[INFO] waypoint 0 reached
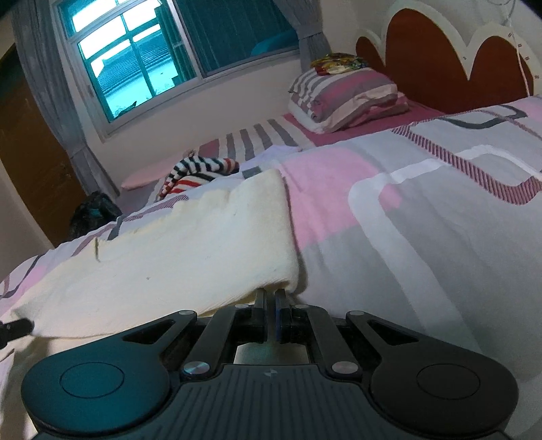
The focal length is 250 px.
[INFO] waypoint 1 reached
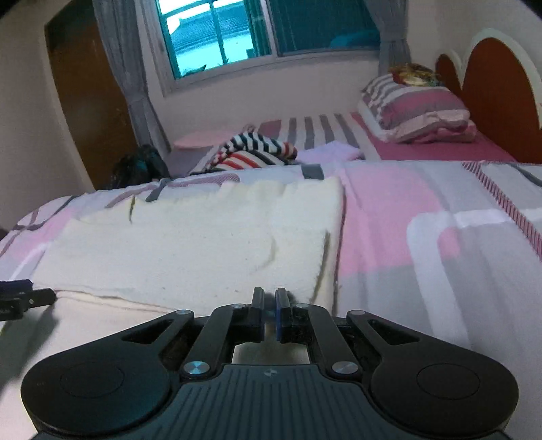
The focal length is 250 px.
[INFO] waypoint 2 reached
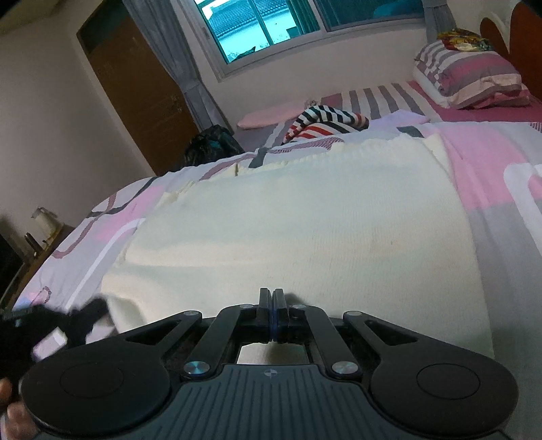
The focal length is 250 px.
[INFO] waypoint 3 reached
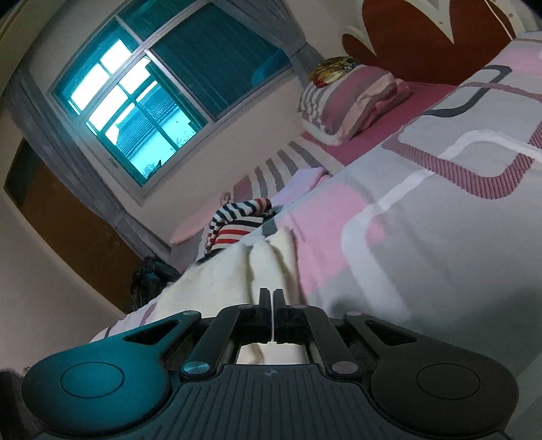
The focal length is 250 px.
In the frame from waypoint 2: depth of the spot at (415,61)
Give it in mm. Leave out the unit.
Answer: 1091
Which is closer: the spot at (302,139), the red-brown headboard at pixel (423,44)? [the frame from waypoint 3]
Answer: red-brown headboard at pixel (423,44)
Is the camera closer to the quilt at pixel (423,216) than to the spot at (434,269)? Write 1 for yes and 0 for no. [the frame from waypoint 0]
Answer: 0
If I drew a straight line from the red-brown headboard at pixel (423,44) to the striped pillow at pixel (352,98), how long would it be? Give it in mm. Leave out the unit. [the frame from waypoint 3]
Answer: 488
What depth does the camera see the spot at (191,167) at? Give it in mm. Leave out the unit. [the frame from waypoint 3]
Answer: 1825
